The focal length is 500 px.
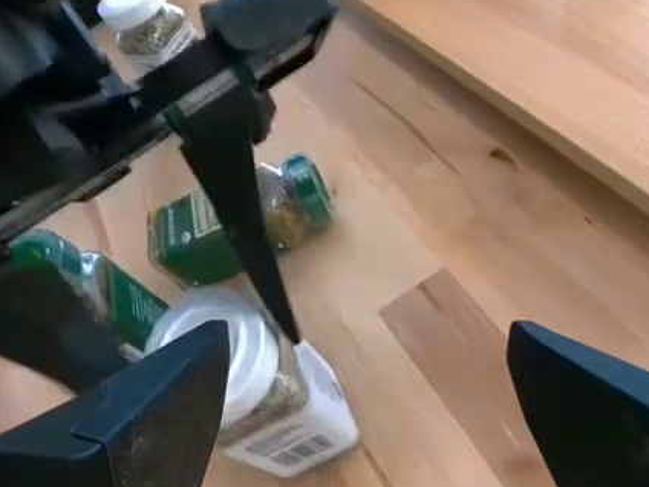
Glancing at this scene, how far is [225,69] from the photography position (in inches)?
5.52

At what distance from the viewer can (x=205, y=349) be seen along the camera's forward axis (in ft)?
0.293

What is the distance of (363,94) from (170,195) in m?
0.162

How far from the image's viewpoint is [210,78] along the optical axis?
14.0cm

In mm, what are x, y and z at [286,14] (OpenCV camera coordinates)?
(-10, -61, 133)

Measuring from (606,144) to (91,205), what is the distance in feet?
1.189

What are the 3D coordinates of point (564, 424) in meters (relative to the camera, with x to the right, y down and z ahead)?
(0.041, 0.031, 0.084)

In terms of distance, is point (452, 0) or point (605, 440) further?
point (452, 0)

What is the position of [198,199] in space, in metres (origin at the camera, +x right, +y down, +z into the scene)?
(-0.075, -0.026, 0.297)

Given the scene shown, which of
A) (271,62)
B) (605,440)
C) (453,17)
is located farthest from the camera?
(453,17)

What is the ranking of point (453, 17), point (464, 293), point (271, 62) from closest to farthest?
point (271, 62) < point (464, 293) < point (453, 17)

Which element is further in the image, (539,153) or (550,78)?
(539,153)

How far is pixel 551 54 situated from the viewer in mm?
266

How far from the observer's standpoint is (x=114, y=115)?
0.143 meters

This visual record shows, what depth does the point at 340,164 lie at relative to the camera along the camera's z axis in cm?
33.5

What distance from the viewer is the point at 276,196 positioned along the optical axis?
281 mm

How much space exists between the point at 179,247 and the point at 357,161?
12.9 centimetres

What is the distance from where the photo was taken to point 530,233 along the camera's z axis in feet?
0.864

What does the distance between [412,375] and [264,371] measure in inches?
4.35

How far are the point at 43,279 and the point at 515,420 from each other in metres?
0.196

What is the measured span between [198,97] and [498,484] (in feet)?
0.626

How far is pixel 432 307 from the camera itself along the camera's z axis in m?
0.258

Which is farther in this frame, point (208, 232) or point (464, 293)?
point (208, 232)
